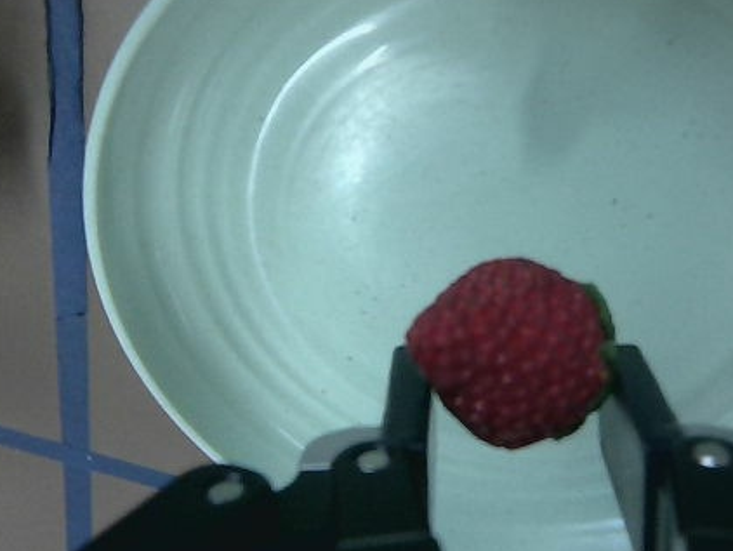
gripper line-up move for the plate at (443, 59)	1.6 centimeters to the left, then 6.3 centimeters up
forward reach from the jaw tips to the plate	3.0 centimeters
